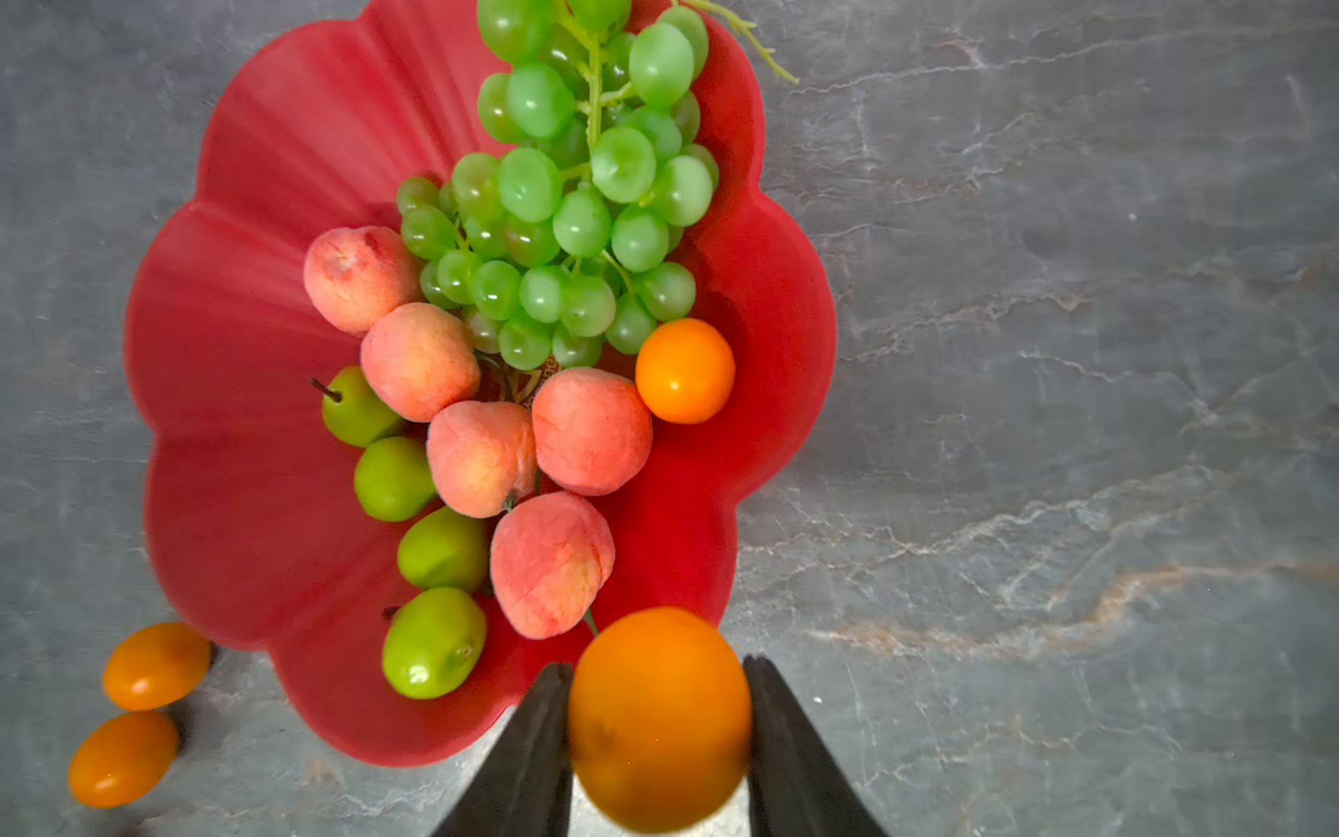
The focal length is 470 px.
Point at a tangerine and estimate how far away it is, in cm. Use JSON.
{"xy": [661, 718], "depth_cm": 7.4}
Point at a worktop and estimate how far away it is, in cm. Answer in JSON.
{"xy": [1050, 434], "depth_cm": 16.6}
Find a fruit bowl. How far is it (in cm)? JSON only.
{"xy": [238, 404], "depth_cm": 19.1}
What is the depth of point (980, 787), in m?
0.160
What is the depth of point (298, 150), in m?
0.190
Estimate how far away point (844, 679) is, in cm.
17.1
